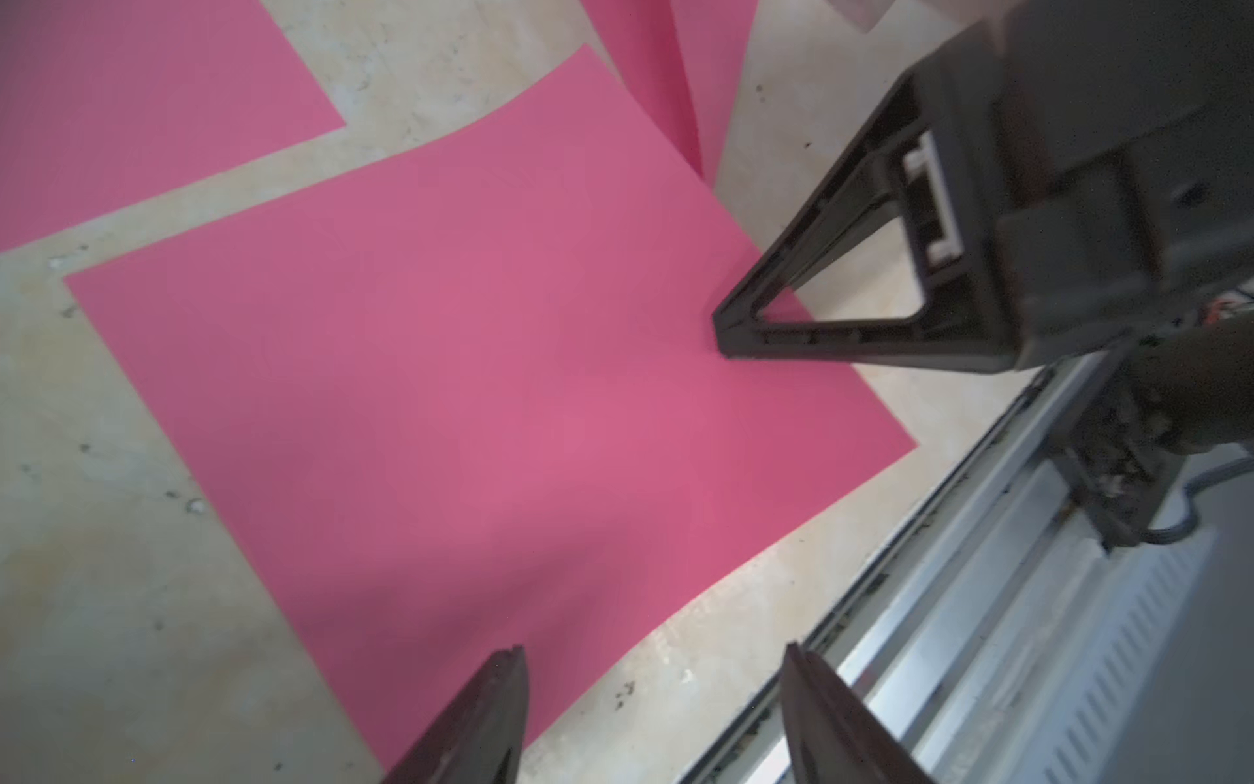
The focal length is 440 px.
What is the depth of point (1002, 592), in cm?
21.0
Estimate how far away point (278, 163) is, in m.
0.15
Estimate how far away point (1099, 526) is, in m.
0.23
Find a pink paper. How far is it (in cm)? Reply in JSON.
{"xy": [477, 442], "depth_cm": 14.7}
